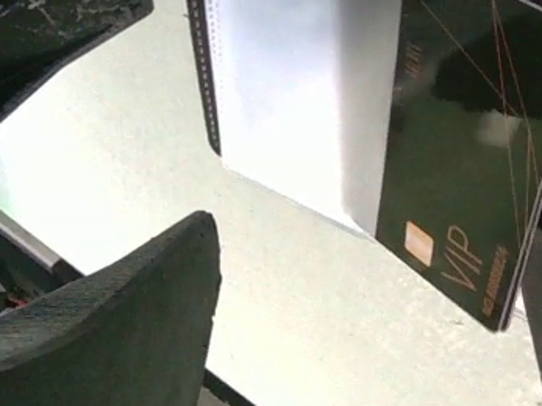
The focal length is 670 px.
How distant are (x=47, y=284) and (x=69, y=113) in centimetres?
17.6

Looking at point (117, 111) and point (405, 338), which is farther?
point (117, 111)

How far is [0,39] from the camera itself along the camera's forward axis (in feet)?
0.507

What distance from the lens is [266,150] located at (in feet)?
0.625

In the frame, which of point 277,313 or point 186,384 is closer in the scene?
point 186,384

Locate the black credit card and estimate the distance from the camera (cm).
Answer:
(469,130), 13.0 cm

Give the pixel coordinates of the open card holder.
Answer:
[274,5]

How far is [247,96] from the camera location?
0.182 meters

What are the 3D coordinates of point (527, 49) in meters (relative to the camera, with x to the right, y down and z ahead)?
(0.044, -0.026, 0.109)

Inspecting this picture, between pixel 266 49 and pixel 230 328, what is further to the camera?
pixel 230 328

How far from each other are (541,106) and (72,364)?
84mm

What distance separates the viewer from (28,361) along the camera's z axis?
7.5cm

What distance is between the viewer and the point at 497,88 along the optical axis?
0.389 feet

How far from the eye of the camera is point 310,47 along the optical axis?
15.4cm

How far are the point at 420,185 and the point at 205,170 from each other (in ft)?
0.335

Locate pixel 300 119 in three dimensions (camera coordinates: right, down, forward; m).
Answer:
(0.008, -0.022, 0.173)

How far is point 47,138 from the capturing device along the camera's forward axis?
30.4cm

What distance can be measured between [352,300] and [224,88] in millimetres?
87

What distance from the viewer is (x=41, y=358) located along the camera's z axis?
0.255 ft
